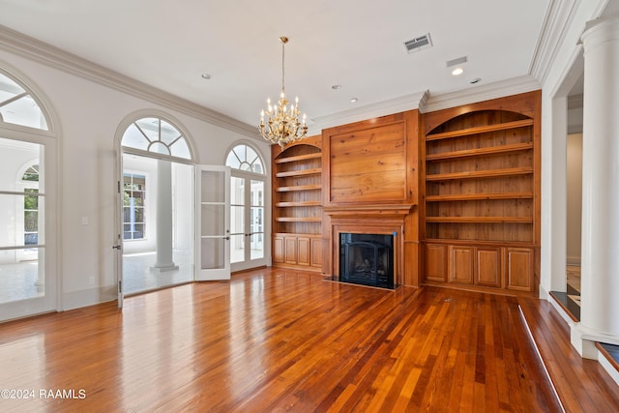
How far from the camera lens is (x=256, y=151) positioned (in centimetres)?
684

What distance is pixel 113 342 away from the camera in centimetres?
278

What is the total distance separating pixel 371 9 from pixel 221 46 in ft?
6.13

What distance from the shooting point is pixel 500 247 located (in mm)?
4434

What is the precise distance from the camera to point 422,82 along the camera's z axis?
14.4 ft

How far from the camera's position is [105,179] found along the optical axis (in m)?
4.11

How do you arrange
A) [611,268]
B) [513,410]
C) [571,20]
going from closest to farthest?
[513,410] → [611,268] → [571,20]

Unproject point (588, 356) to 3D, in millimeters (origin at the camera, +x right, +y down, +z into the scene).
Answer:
(2316, 1244, 2262)

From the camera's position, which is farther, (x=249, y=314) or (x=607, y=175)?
(x=249, y=314)

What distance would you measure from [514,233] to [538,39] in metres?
2.89

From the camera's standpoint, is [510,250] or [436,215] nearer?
[510,250]

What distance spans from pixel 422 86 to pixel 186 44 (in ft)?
11.8

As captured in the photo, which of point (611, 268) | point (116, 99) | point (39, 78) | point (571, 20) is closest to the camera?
point (611, 268)

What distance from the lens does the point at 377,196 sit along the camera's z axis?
17.4ft

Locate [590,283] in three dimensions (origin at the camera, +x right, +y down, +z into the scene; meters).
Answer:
(2.30, 0.63, 2.23)

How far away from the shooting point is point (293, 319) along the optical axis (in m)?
3.38

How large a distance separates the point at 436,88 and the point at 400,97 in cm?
59

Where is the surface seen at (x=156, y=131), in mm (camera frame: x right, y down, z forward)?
(-2732, -1344, 4855)

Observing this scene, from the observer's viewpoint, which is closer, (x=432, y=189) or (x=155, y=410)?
(x=155, y=410)

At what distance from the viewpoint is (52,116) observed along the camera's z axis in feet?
11.8

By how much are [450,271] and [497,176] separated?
5.95 feet

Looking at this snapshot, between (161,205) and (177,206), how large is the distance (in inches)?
102

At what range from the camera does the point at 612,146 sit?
7.04ft
